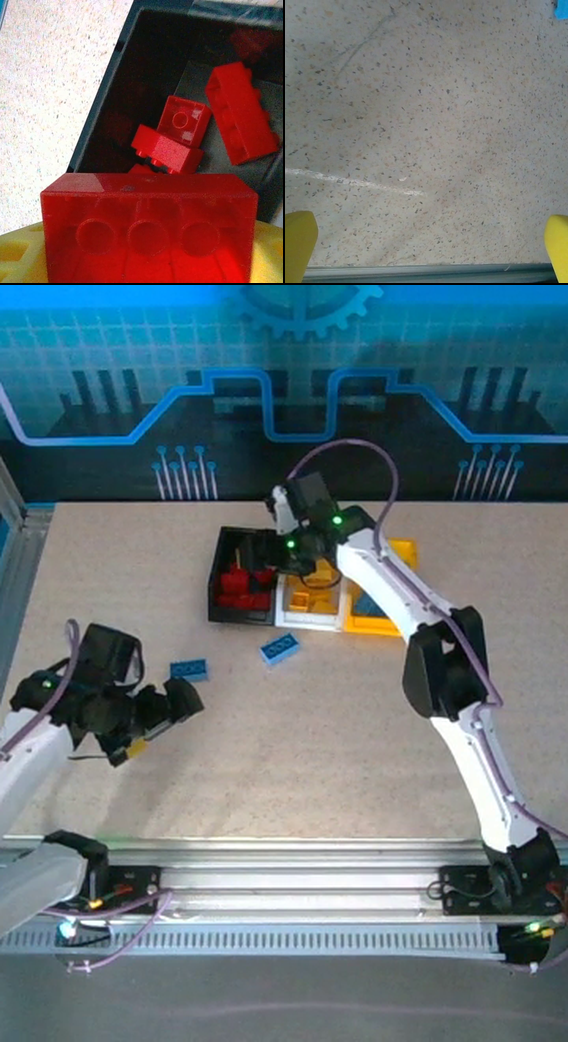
what is distance of the point at <276, 229> to the camera
Reply in plain English.
Looks like 7.7 cm.

How far away does the black container at pixel <127, 77> sit from the point where this was shot? Reply in plain English.
Around 15.6 cm.

Okay, the point at <19, 179> versus the red lego at pixel <148, 227>: which one's closer to the camera? Reply in plain English.
The red lego at pixel <148, 227> sits closer.

Checking: how far is the point at <149, 248> from my camera right now? Reply in plain English.
About 6.3 cm from the camera.

Relative to the camera, is the point at <145, 251> farther off than the point at <219, 121>? Answer yes or no.
no

Estimate the camera's range to the point at <170, 247>. Reply in plain English.
I'd estimate 6.3 cm.

Less than 10 cm from the camera: is that where the point at <242, 202> is? Answer yes or no.
yes

